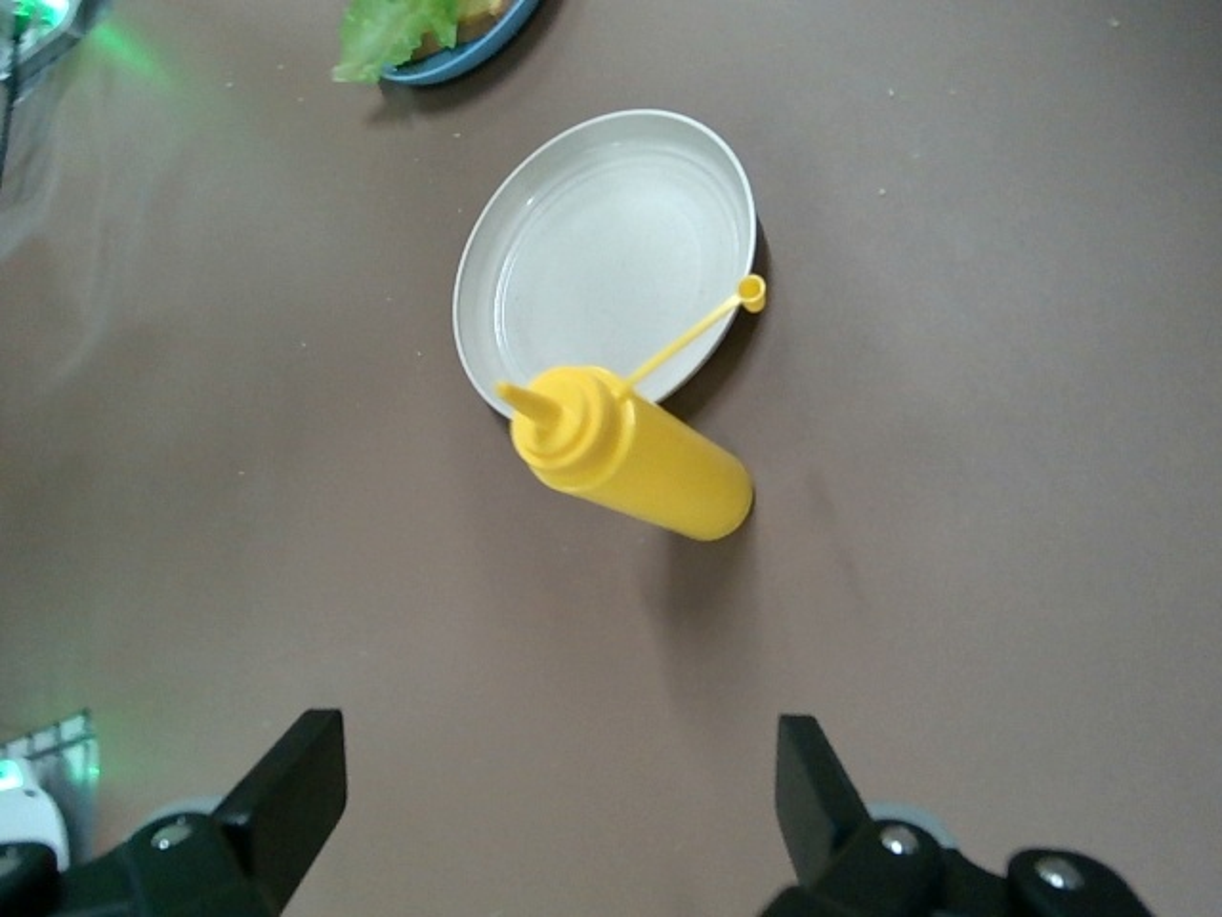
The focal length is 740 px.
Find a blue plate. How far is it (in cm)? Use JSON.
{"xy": [443, 65], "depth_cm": 53.1}
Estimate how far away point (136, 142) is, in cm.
79.4
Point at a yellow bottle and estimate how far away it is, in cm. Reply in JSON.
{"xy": [600, 444], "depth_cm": 24.4}
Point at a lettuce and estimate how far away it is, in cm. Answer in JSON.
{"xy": [384, 29], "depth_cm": 55.7}
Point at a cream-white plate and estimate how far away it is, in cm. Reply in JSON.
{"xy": [617, 234], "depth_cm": 44.1}
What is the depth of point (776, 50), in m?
0.428
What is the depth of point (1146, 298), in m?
0.307
